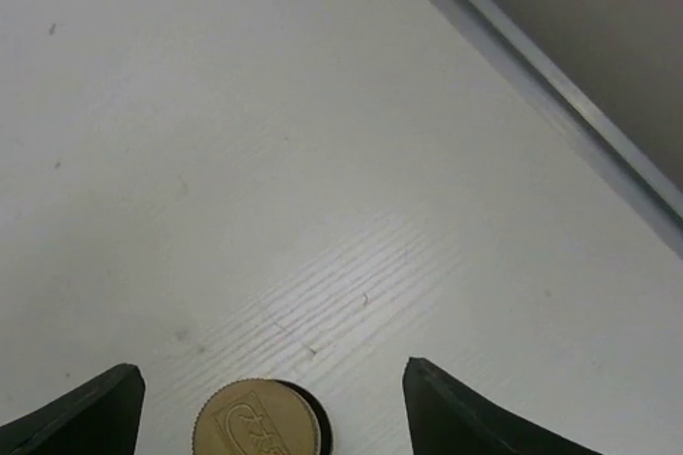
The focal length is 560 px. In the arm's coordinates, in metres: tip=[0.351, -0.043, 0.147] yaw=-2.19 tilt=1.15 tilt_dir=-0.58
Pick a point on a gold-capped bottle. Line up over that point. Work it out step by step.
Gold-capped bottle: at (257, 444)
Where the gripper would land: (301, 413)
Gap right in the image ≈ -0.001 m
Gap up in the image ≈ -0.019 m
Image right, in the arm's axes = (cos(yaw), sin(yaw)) = (cos(-2.19), sin(-2.19)) = (-0.580, -0.814)
Image up, in the arm's axes = (-sin(yaw), cos(yaw)) = (0.814, -0.580)
Move = gap right × image right + gap up × image up = -0.001 × (-0.580, -0.814) + (-0.019) × (0.814, -0.580) = (-0.015, 0.012) m
Target = tip + move = (0.351, -0.043) + (-0.015, 0.012) = (0.336, -0.031) m
Distance to move = √((-0.015)² + 0.012²) = 0.019 m
Lined up before the move (within 0.02 m)? 0.019 < 0.02, so yes
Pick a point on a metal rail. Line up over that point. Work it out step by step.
Metal rail: at (573, 111)
Where the gripper would land: (301, 413)
Gap right in the image ≈ 0.154 m
Gap up in the image ≈ 0.161 m
Image right, in the arm's axes = (cos(yaw), sin(yaw)) = (cos(-2.19), sin(-2.19)) = (-0.580, -0.814)
Image up, in the arm's axes = (-sin(yaw), cos(yaw)) = (0.814, -0.580)
Move = gap right × image right + gap up × image up = 0.154 × (-0.580, -0.814) + 0.161 × (0.814, -0.580) = (0.042, -0.219) m
Target = tip + move = (0.351, -0.043) + (0.042, -0.219) = (0.393, -0.262) m
Distance to move = √(0.042² + (-0.219)²) = 0.223 m
Lined up before the move (within 0.02 m)? 0.223 ≥ 0.02, so no
